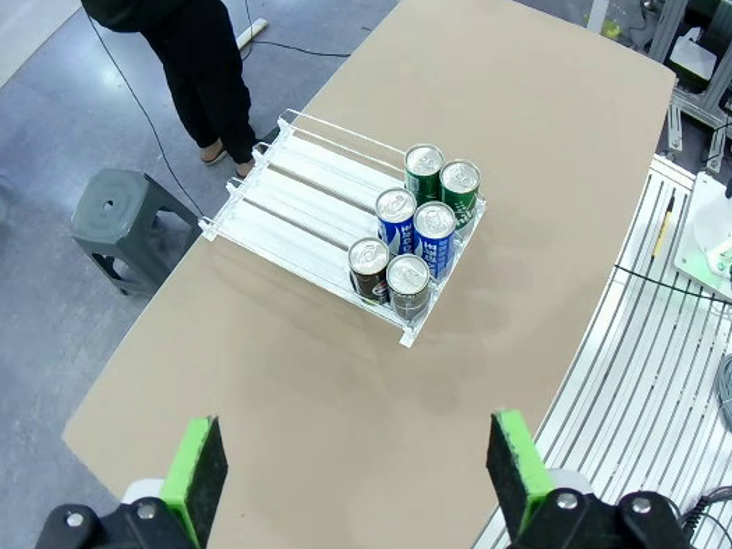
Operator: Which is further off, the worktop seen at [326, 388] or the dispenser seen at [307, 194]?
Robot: the dispenser
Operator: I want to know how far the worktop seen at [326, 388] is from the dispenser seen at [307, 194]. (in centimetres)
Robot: about 31.1 centimetres
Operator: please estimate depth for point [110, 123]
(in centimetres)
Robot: about 215.8 centimetres
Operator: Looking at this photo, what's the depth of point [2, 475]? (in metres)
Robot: about 1.497 metres
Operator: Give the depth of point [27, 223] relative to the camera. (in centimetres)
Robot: about 197.5 centimetres
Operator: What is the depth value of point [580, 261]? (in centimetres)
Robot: about 71.0 centimetres
